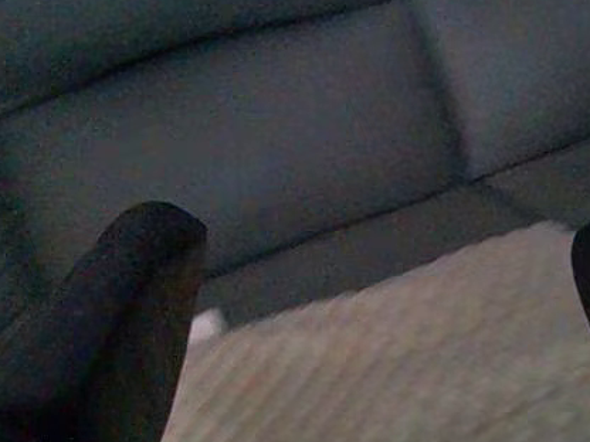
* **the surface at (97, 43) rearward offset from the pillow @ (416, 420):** 239mm
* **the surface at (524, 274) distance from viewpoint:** 481mm
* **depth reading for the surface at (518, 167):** 775mm
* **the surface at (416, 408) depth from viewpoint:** 395mm
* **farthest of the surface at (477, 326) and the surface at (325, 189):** The surface at (325, 189)
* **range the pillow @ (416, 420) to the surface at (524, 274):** 174mm
